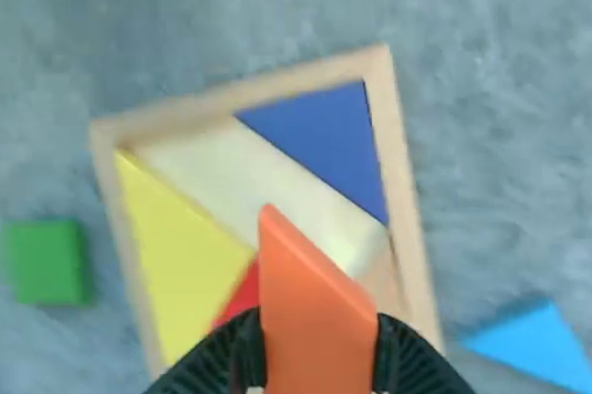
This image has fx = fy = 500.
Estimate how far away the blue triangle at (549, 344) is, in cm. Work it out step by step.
Actual size ≈ 2.1 cm
Edge pixels: (536, 376), (560, 318)
Size in the image = √((560 - 536)² + (376 - 318)²) = 63 px
Distance = focal length × actual size / size in the image = 500 × 2.1 / 63 = 16.7 cm
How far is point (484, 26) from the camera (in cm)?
16.0
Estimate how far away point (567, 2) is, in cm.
15.2
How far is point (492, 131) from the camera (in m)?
0.165
